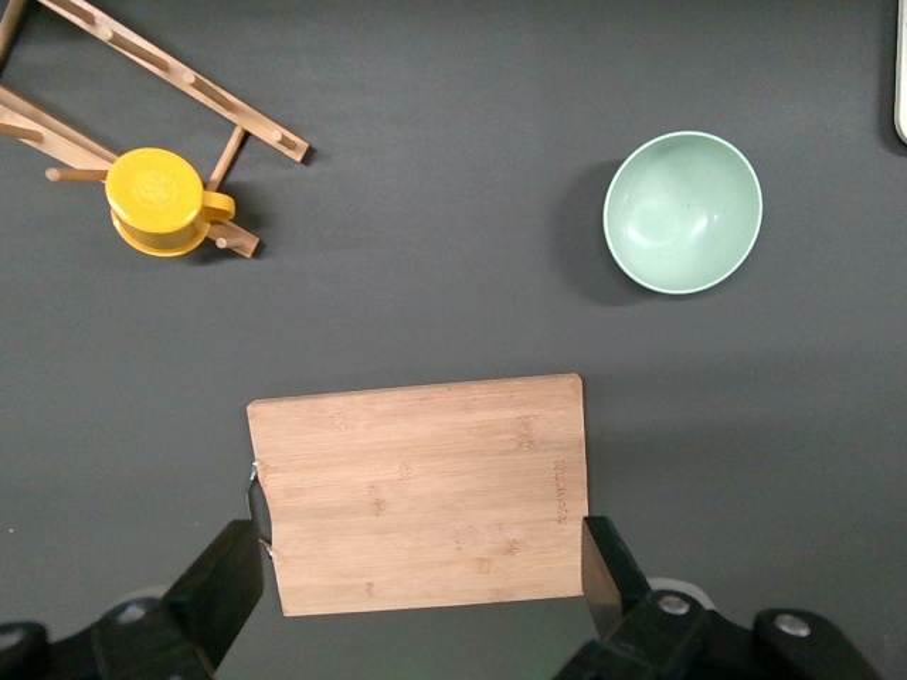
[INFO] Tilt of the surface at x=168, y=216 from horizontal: 28°
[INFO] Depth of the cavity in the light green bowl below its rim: 4 centimetres
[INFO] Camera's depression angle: 80°
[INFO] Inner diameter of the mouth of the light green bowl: 12 centimetres
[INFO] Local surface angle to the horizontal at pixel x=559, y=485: 1°
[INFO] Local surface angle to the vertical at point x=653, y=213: 88°
